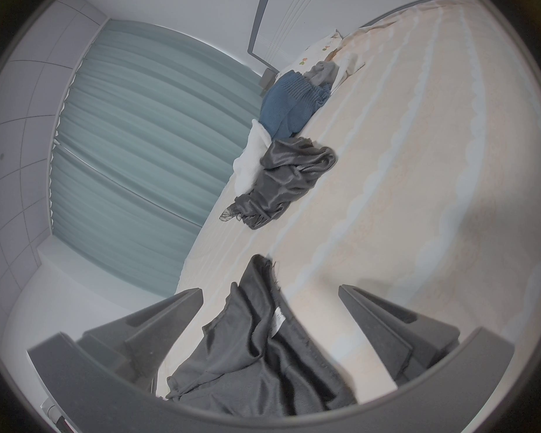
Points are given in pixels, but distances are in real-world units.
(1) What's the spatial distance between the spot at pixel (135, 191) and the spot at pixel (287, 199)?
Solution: Roughly 1.875 m.
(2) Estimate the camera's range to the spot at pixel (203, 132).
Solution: Somewhere near 1.271 m.
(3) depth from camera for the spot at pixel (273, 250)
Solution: It's about 0.218 m away.
